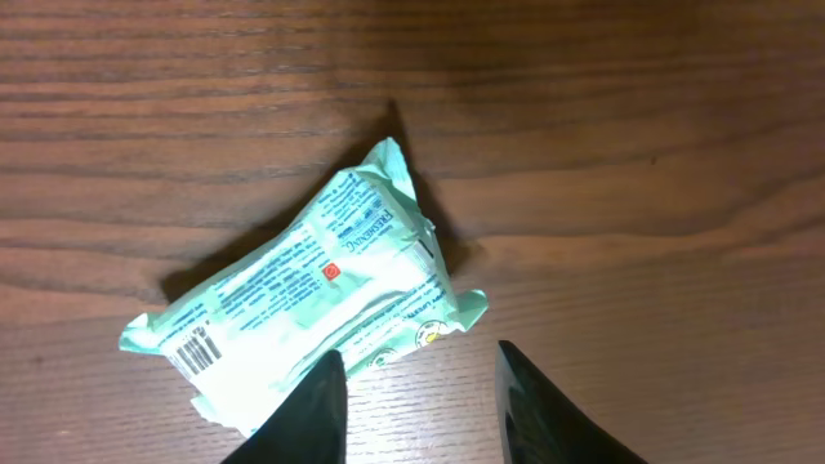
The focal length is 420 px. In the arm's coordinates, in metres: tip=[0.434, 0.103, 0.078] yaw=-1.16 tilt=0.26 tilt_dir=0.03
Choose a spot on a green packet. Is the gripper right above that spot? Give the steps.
Green packet: pixel (342, 289)
Going straight down, the gripper lands at: (394, 302)
Error right in the image ≈ -0.018 m
Error up in the image ≈ 0.004 m
Image right, in the arm's axes = (cos(yaw), sin(yaw)) = (cos(-1.16), sin(-1.16)) = (0.399, -0.917)
Image up, in the arm's axes = (-sin(yaw), cos(yaw)) = (0.917, 0.399)
Move = error right × image right + error up × image up = -0.018 × (0.399, -0.917) + 0.004 × (0.917, 0.399) = (-0.004, 0.018) m
New position = tip + move = (0.434, 0.103) + (-0.004, 0.018) = (0.430, 0.121) m
Length of the move = √((-0.004)² + 0.018²) = 0.018 m
Lined up (within 0.02 m)? 0.018 < 0.02, so yes
